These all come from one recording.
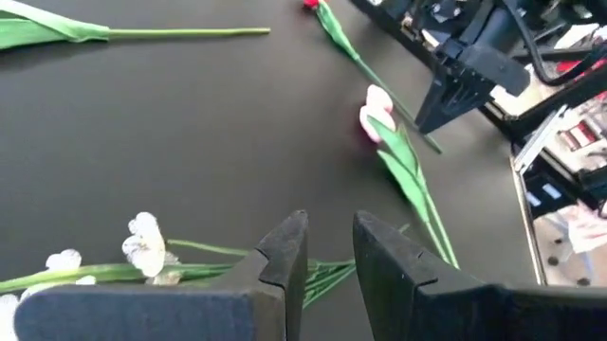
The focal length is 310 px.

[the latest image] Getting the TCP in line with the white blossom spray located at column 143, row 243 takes 98 mm to the left and 37 mm down.
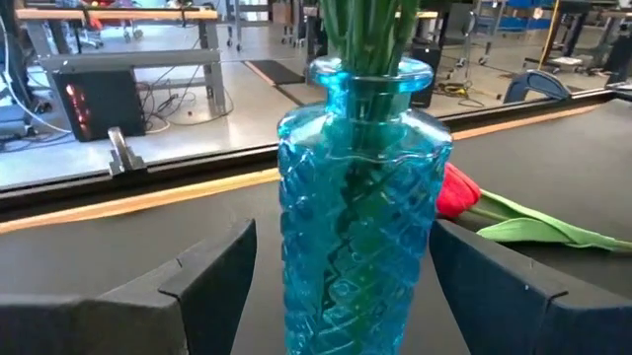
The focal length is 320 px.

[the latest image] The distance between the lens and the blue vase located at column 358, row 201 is 93 mm.
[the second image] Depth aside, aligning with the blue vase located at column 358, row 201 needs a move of 2 mm to the right and 18 mm up.
